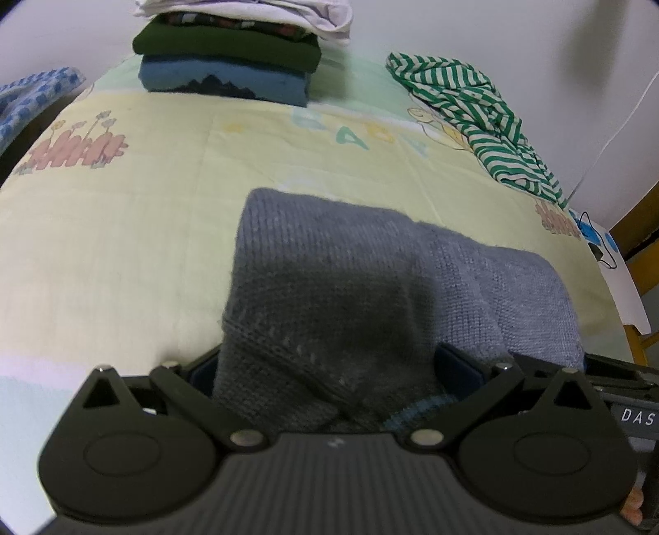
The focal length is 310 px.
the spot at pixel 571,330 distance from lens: 6 in
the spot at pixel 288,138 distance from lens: 11 in
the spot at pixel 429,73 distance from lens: 16 in
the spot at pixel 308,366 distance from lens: 4 in
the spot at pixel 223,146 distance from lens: 9 in
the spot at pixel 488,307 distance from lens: 6 in
